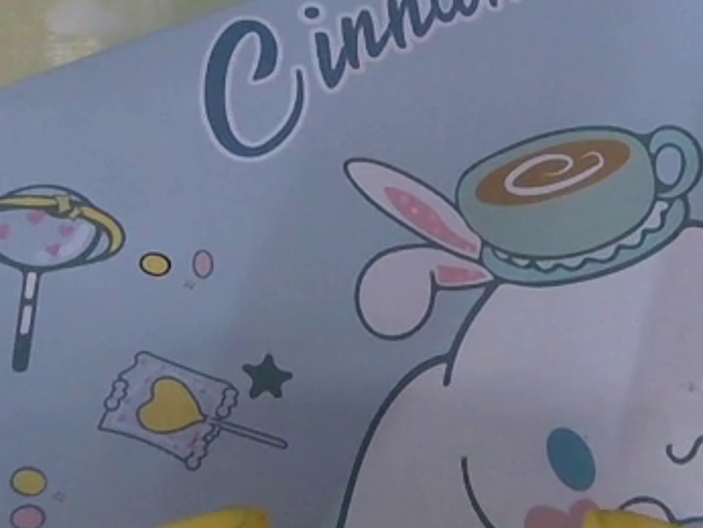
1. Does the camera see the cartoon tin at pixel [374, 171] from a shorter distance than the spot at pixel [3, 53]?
yes
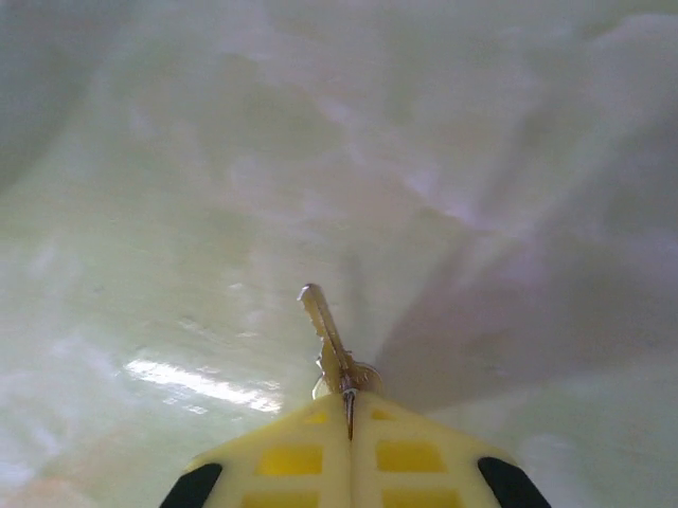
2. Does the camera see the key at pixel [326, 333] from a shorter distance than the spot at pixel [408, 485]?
no
